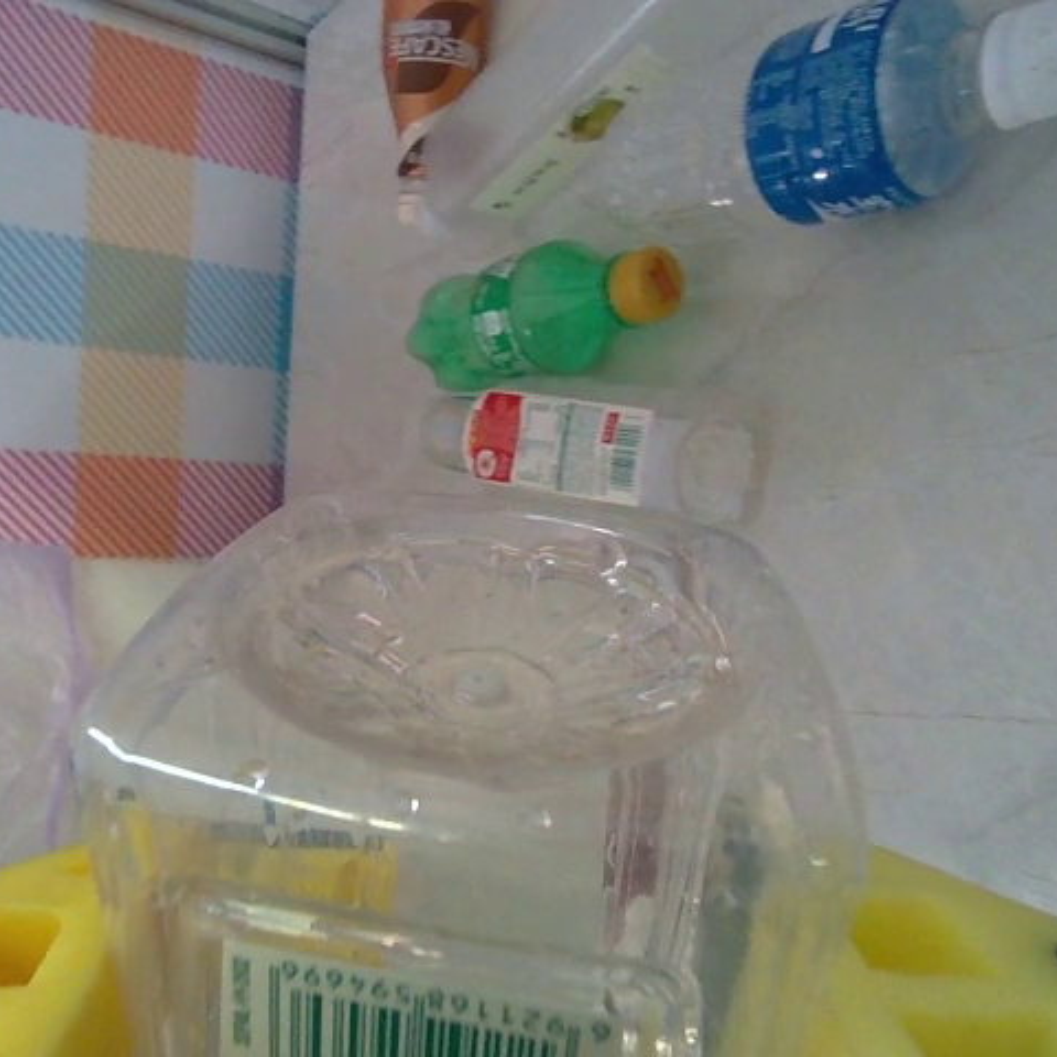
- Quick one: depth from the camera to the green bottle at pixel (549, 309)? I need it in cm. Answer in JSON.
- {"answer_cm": 38.5}
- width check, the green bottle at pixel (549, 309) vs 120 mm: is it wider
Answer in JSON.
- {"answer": false}
